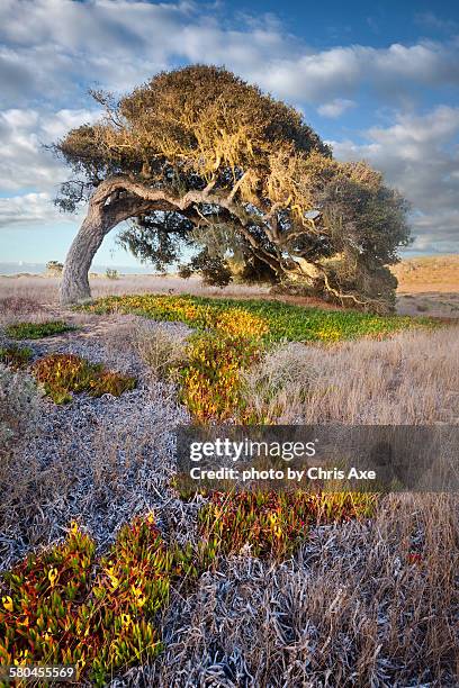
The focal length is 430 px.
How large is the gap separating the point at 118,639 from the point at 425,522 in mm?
2607

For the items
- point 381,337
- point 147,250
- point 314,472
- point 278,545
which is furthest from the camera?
point 147,250

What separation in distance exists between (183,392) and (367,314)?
1448cm

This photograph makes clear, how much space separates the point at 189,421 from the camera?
220 inches

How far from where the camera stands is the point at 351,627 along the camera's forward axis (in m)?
2.60

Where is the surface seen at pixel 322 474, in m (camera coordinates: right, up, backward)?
(0.95, -1.35, -4.46)

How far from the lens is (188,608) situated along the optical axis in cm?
276

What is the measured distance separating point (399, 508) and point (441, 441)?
1.68 meters

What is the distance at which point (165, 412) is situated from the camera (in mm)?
5922

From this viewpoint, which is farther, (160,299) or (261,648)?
(160,299)

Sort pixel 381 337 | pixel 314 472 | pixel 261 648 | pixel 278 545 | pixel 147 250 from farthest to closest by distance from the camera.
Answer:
1. pixel 147 250
2. pixel 381 337
3. pixel 314 472
4. pixel 278 545
5. pixel 261 648

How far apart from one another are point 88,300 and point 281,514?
14121 millimetres

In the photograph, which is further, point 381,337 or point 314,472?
point 381,337

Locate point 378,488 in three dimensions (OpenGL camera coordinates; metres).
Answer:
(1.47, -1.42, -4.27)

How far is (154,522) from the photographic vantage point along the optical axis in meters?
3.50

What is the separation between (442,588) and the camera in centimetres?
302

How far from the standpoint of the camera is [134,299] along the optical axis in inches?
611

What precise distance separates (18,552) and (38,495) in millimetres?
716

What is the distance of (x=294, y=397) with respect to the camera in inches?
259

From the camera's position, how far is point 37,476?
13.0 feet

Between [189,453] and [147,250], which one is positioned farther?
[147,250]

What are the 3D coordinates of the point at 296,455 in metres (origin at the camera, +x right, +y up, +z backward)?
(0.76, -1.27, -4.93)

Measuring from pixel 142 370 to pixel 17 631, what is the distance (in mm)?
5671
